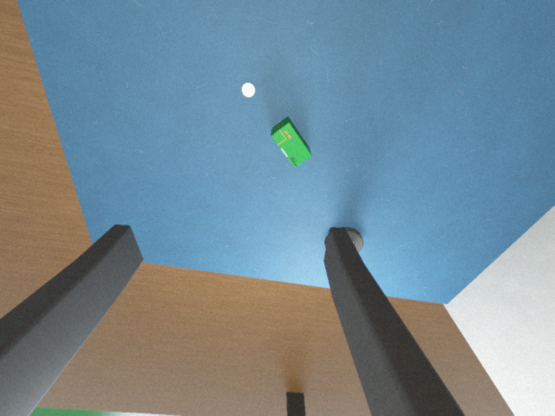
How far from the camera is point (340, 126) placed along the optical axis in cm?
41.7

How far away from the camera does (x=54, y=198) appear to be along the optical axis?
4.117 ft

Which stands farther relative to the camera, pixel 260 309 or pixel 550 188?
pixel 260 309

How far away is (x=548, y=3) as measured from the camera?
32.3 cm

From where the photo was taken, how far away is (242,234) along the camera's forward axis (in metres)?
0.561

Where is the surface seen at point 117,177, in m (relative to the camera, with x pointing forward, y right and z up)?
(0.472, -0.321, 0.062)

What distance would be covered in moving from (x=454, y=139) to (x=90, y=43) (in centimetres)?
61.9

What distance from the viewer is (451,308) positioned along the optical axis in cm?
71.5

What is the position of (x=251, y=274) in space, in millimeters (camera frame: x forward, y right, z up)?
(643, -72, -182)

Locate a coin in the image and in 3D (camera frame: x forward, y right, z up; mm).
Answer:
(248, 89), at (381, -47, 192)

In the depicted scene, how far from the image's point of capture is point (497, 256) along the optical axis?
1.998 ft

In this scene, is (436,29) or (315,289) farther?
(315,289)

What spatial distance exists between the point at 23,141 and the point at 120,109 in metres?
1.137

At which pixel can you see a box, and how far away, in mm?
(290, 141), 389 mm

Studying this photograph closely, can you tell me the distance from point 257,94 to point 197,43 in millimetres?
111

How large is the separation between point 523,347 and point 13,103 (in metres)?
1.880

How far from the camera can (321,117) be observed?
408mm

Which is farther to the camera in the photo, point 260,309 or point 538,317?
point 260,309

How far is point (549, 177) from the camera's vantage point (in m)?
0.478
